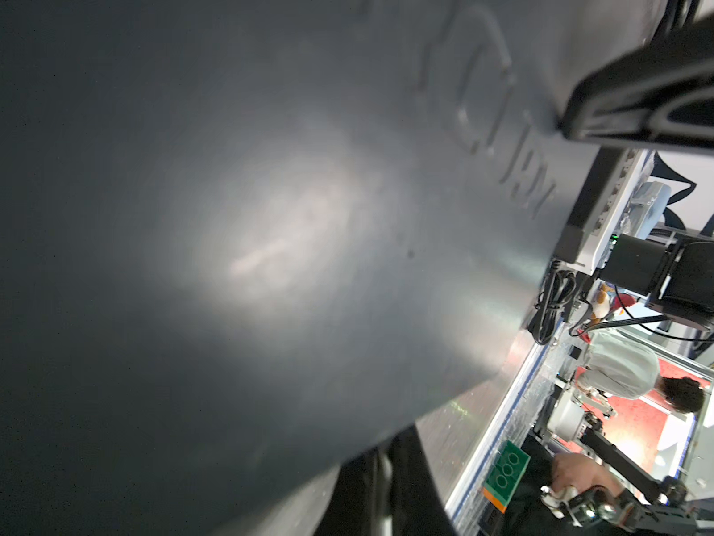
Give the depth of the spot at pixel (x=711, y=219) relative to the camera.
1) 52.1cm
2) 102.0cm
1
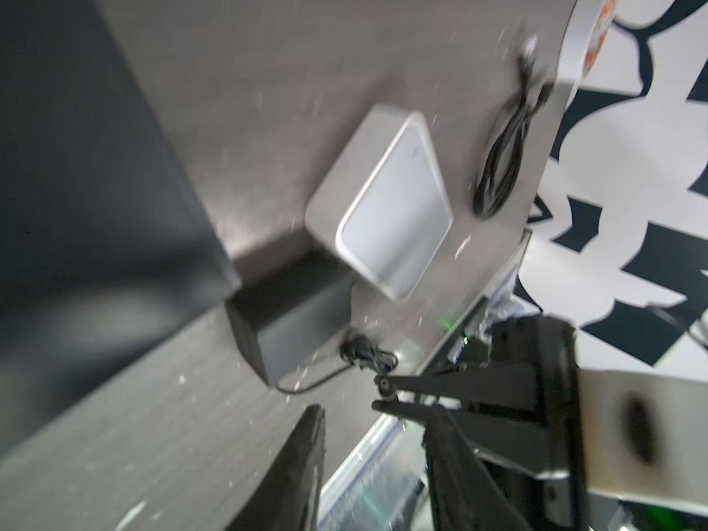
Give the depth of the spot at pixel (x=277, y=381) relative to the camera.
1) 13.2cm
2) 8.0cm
1
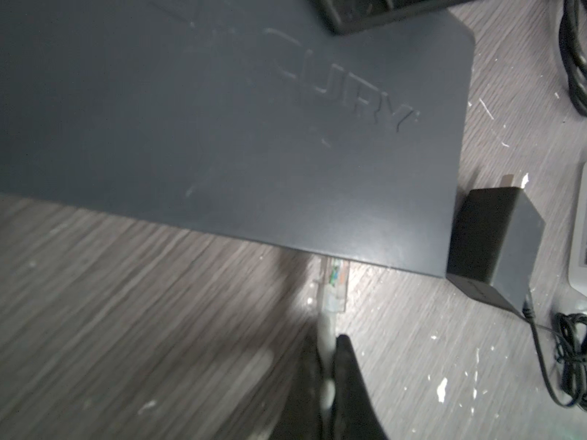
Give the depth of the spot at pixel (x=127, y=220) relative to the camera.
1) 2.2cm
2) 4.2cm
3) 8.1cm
3
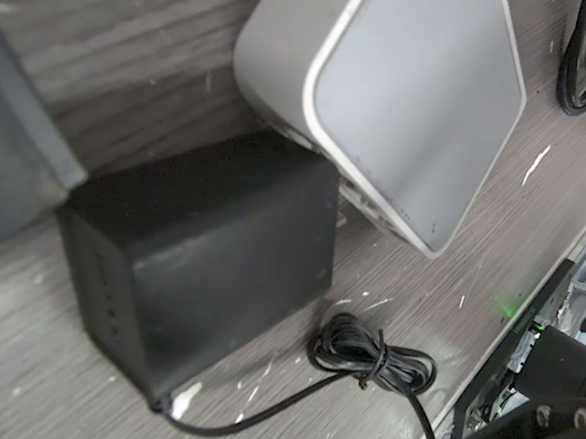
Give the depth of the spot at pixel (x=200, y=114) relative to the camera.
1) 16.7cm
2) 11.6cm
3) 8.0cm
2
